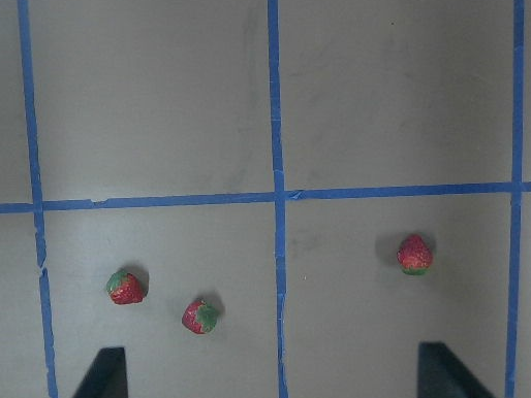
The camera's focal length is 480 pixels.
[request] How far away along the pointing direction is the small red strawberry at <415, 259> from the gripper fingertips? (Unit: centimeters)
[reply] 29.7 centimeters
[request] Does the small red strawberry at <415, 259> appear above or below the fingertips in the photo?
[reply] above
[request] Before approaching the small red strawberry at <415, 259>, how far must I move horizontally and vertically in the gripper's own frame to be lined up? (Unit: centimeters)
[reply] 16.0 centimeters right / 4.5 centimeters down
